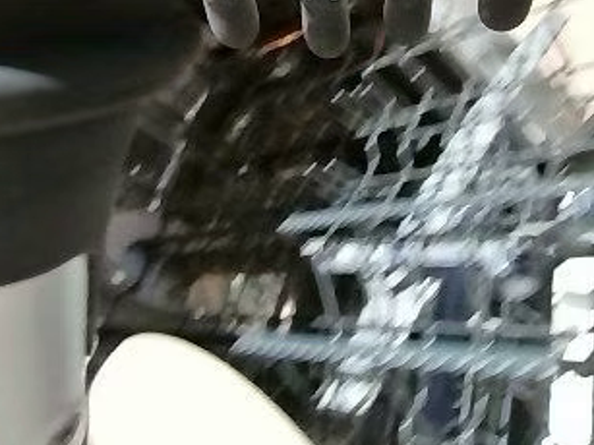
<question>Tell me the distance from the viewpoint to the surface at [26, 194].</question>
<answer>Estimated at 6.3 centimeters.</answer>
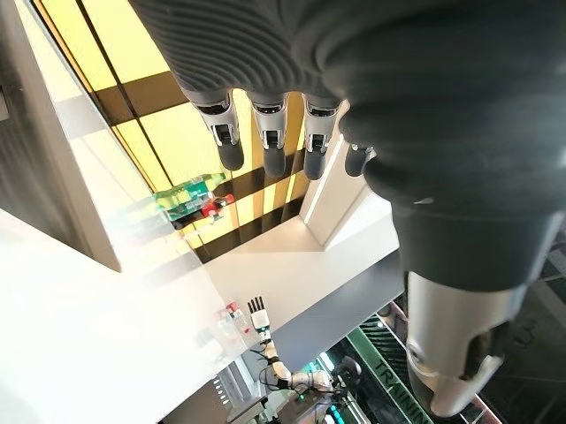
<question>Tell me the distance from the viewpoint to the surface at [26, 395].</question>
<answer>Estimated at 8.1 centimeters.</answer>
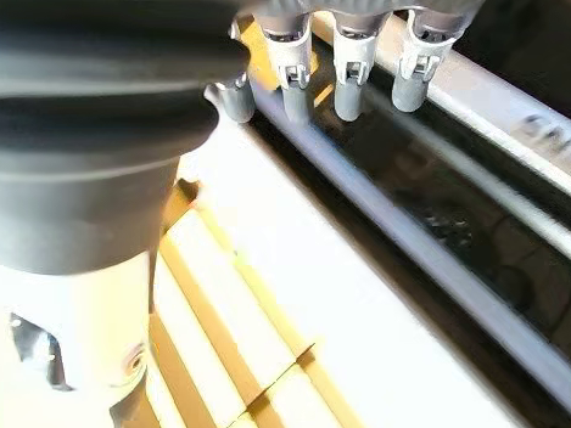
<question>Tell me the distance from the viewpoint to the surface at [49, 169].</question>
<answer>Estimated at 5.9 centimeters.</answer>
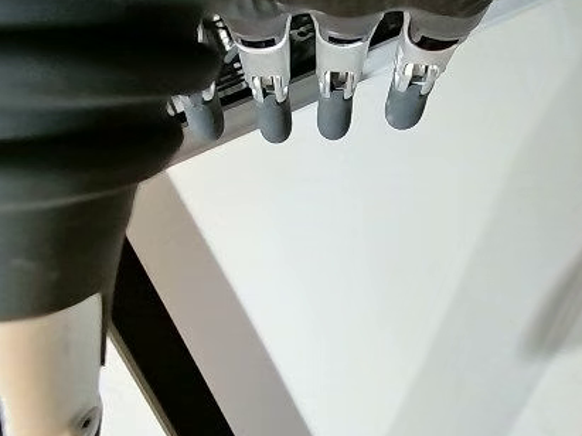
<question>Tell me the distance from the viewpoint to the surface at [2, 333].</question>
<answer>Estimated at 6.0 centimeters.</answer>
